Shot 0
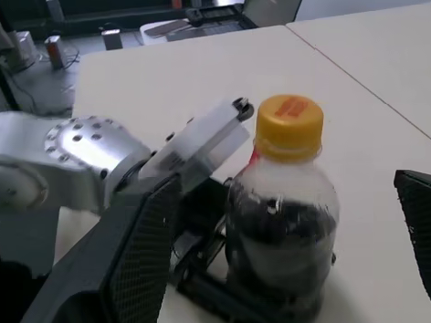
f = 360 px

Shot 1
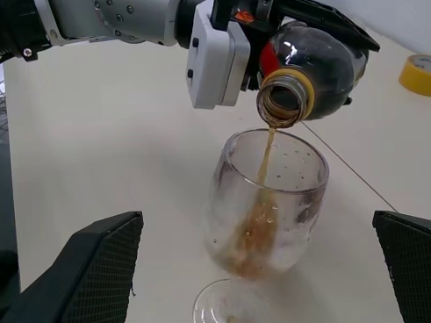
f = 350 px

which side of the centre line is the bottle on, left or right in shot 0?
right
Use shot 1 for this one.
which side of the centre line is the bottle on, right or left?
right
